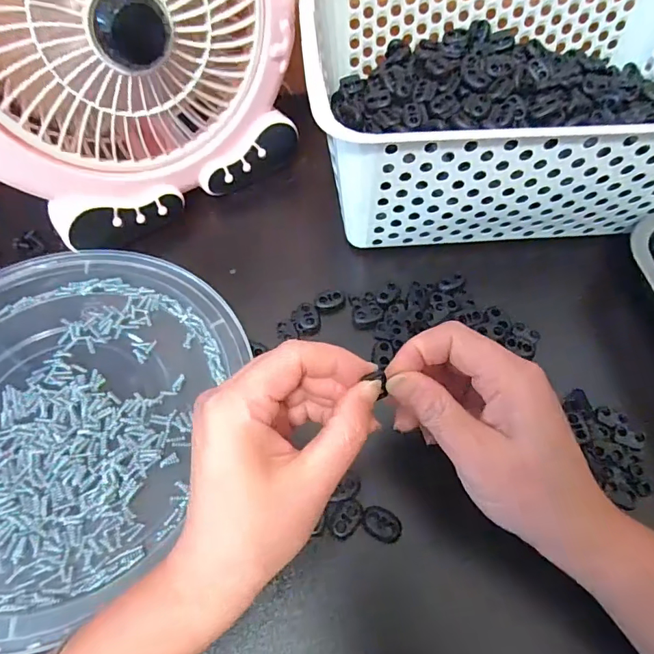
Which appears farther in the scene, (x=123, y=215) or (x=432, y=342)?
(x=123, y=215)

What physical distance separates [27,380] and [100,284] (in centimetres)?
8.2

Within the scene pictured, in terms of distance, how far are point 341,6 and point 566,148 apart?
9.63 inches

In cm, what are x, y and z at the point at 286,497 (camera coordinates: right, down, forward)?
(-1.6, 6.8, 18.6)

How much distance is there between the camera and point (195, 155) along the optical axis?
364 millimetres

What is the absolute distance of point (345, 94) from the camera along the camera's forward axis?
413 millimetres

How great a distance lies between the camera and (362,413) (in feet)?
0.669

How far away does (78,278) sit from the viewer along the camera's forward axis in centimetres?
34.3

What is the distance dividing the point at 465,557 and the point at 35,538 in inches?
10.16

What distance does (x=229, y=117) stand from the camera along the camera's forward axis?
362 millimetres

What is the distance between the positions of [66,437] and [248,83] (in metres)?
0.281

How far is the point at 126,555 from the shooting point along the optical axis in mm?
252

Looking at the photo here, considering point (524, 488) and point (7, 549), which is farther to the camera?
point (7, 549)

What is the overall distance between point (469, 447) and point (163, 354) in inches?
8.16

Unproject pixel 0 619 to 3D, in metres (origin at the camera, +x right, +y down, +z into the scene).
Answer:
(-0.165, 0.148, 0.235)

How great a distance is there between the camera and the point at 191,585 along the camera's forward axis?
18.4 cm

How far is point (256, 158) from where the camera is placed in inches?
15.22

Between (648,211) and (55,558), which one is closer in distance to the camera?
(55,558)

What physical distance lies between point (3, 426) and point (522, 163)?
35.4 cm

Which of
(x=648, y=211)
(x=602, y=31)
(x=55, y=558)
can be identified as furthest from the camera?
(x=602, y=31)

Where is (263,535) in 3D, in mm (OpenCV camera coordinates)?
(-25, 83, 184)

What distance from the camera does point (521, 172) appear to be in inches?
11.26

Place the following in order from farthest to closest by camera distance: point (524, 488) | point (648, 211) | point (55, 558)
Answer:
point (648, 211) → point (55, 558) → point (524, 488)
